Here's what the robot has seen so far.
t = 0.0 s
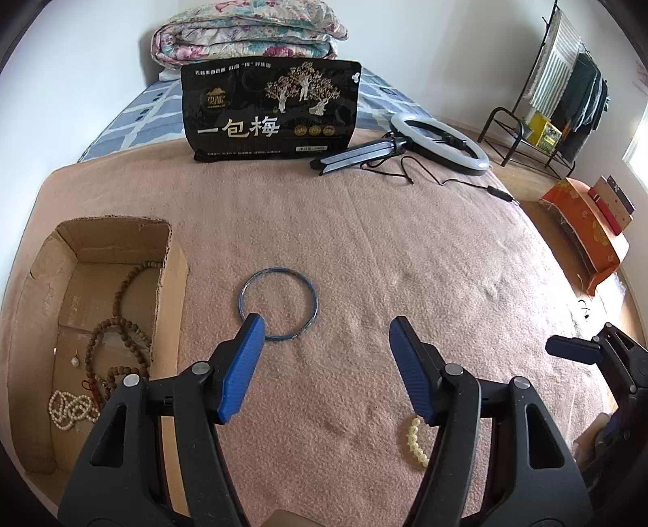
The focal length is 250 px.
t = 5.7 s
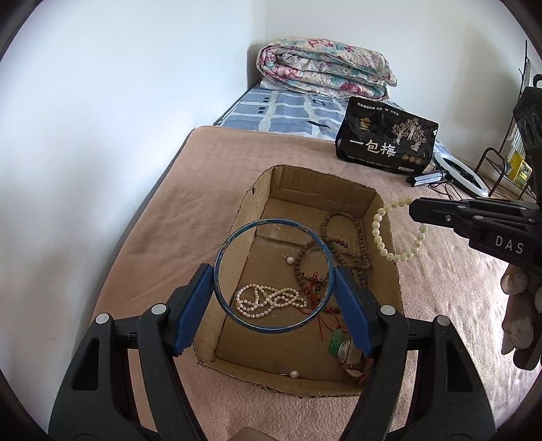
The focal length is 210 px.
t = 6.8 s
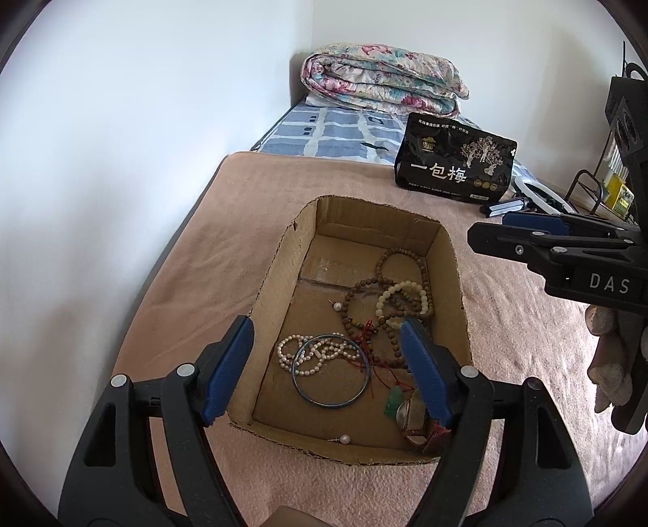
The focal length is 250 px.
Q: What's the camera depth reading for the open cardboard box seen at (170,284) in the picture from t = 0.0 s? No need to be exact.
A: 6 inches
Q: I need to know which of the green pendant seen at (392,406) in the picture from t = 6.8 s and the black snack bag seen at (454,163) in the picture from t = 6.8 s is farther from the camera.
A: the black snack bag
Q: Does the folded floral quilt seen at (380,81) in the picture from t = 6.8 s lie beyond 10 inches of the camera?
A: yes
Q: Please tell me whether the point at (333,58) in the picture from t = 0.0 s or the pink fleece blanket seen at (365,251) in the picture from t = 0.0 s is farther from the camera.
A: the point at (333,58) in the picture from t = 0.0 s
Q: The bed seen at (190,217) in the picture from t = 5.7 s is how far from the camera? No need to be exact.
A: 12 inches
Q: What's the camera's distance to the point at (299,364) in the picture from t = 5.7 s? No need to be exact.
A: 7 inches
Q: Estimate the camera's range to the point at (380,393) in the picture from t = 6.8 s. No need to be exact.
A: 8 inches
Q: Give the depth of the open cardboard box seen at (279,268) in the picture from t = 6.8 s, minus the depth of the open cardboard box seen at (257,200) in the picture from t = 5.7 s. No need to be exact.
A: -2 inches
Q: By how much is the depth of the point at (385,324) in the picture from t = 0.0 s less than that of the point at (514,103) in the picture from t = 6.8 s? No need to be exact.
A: 34 inches
